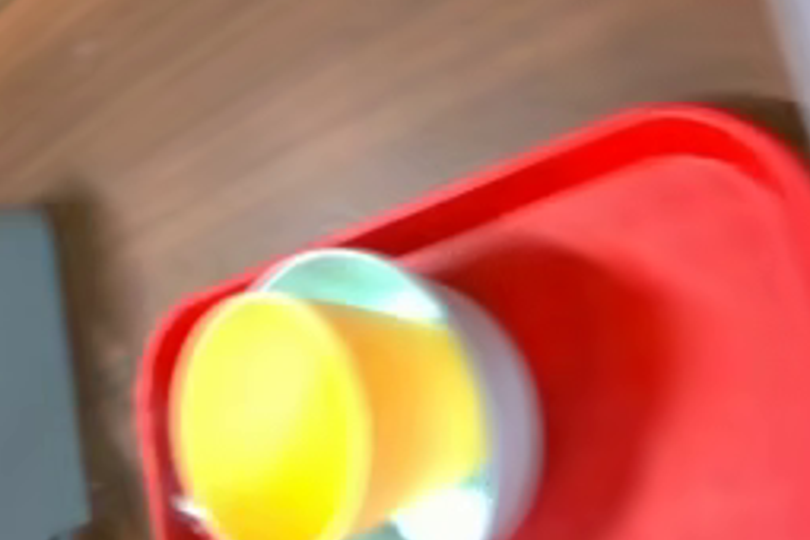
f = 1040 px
Prompt: Ignore everything else; how wide is the cup @ [306, 408]? Reply in plain English.
Response: About 9.1 centimetres, judging by the image.

